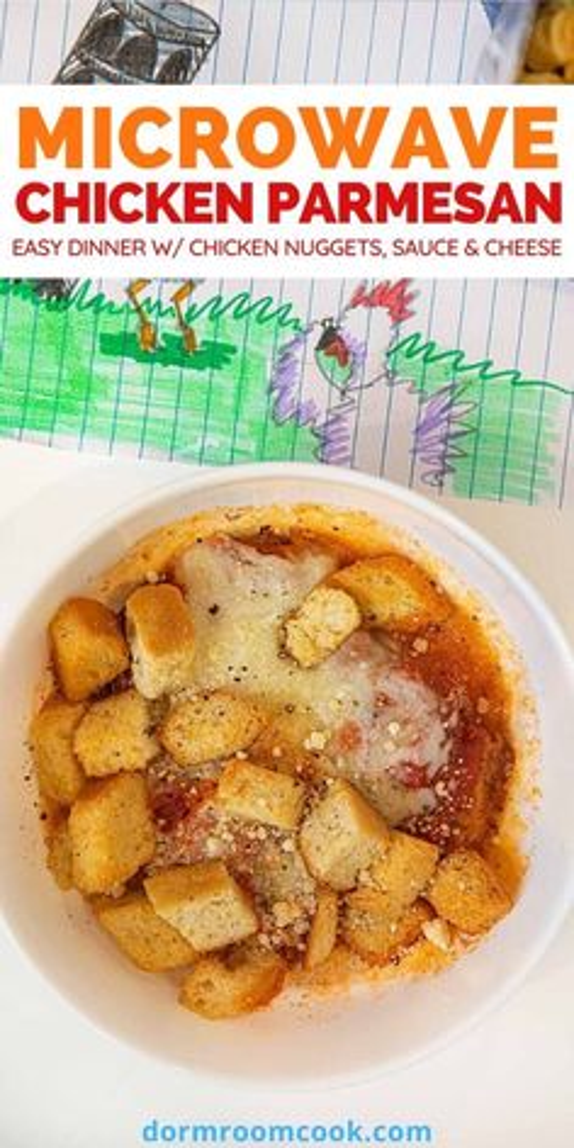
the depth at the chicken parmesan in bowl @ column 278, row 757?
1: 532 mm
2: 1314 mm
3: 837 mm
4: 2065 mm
1
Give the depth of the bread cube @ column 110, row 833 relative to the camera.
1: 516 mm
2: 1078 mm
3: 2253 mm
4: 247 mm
1
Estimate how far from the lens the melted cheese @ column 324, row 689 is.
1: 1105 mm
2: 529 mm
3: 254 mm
2
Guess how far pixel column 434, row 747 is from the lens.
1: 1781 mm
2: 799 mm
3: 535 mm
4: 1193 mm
3
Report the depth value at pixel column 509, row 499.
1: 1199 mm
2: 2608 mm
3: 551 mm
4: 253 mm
3
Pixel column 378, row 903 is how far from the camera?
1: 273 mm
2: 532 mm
2
